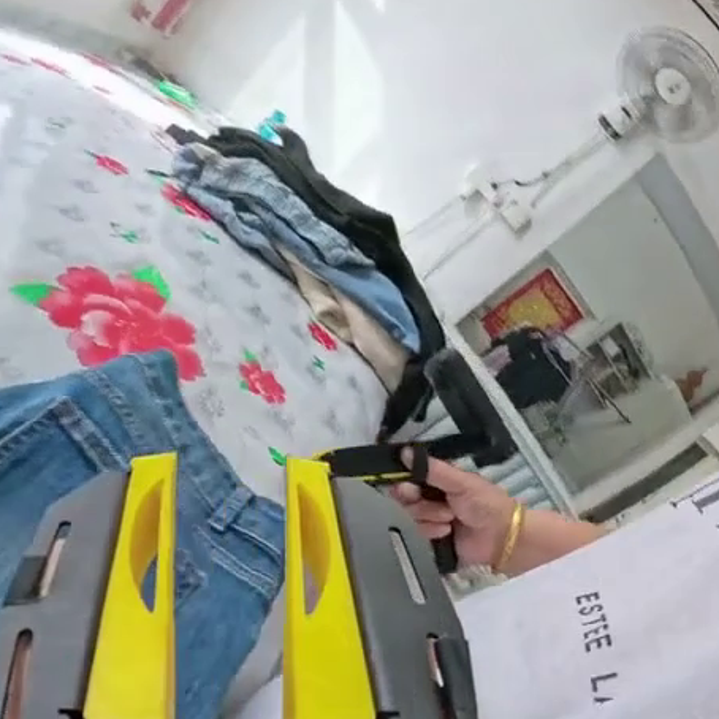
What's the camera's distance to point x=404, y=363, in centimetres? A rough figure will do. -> ~107 centimeters
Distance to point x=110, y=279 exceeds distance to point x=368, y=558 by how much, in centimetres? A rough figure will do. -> ~41 centimeters
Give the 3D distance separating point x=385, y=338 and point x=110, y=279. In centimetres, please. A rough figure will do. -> ~66 centimeters
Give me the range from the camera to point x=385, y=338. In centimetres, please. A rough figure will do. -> ~105 centimeters
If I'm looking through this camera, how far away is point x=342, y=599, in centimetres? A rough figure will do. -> ~8 centimeters
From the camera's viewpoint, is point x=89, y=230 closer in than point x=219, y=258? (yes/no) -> yes
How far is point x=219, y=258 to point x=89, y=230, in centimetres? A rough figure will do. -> ~29 centimeters
